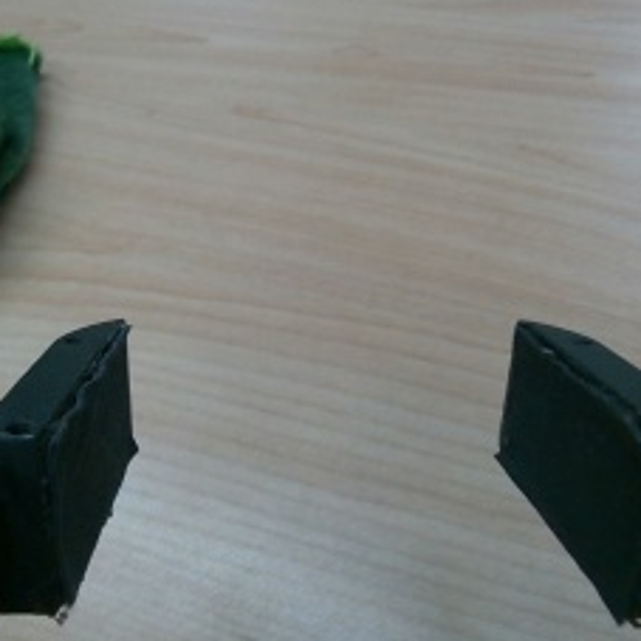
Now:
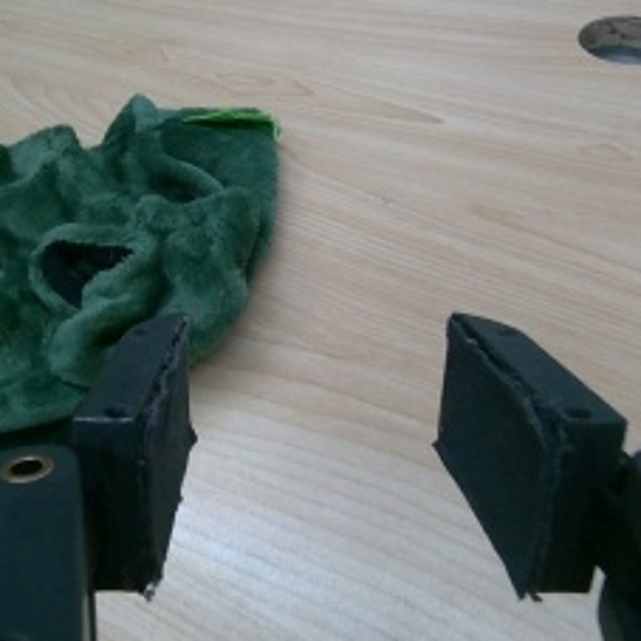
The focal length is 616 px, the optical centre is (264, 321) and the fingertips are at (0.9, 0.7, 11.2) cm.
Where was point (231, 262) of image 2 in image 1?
out of view
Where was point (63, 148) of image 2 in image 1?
out of view
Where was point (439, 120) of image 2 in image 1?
[203, 39]
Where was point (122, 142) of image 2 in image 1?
out of view
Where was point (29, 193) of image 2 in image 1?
out of view
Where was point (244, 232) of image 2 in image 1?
out of view
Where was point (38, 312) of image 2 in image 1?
out of view
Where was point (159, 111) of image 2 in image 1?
out of view
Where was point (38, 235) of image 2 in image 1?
out of view
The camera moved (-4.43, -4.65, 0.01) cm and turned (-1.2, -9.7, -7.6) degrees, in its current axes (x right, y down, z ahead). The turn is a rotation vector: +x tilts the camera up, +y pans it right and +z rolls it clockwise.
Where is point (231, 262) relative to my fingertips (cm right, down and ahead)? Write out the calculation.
In image 1: out of view, so can't triangulate
Estimated depth ≈ 20.9 cm
Right of the camera = (x - centre x) × depth / focal length = (231 - 264) × 20.9 / 616 = -1.1 cm
Down from the camera = (y - centre y) × depth / focal length = (262 - 321) × 20.9 / 616 = -2.0 cm
Offset = (right, down, depth) - fingertips = (-1.1, -2.0, 20.9) - (0.9, 0.7, 11.2) = (-2.0, -2.7, 9.7) cm
Between the fingers? no
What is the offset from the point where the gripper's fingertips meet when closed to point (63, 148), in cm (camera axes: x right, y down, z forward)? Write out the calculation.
In image 1: out of view, so can't triangulate
Estimated depth ≈ 28.6 cm
Right of the camera = (x - centre x) × depth / focal length = (63 - 264) × 28.6 / 616 = -9.3 cm
Down from the camera = (y - centre y) × depth / focal length = (148 - 321) × 28.6 / 616 = -8.0 cm
Offset = (right, down, depth) - fingertips = (-9.3, -8.0, 28.6) - (0.9, 0.7, 11.2) = (-10.2, -8.7, 17.4) cm
Between the fingers? no
